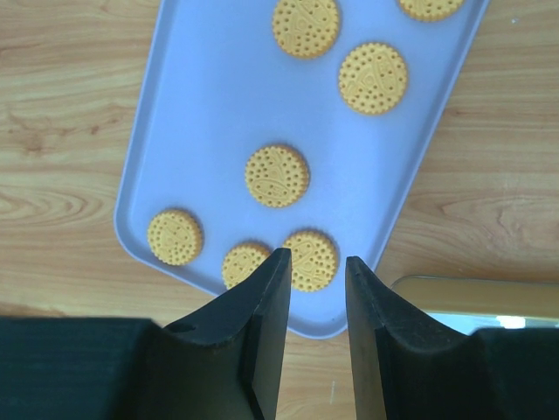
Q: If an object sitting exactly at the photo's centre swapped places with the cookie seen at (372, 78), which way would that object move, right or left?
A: Right
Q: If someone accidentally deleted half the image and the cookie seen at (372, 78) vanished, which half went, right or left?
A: Right
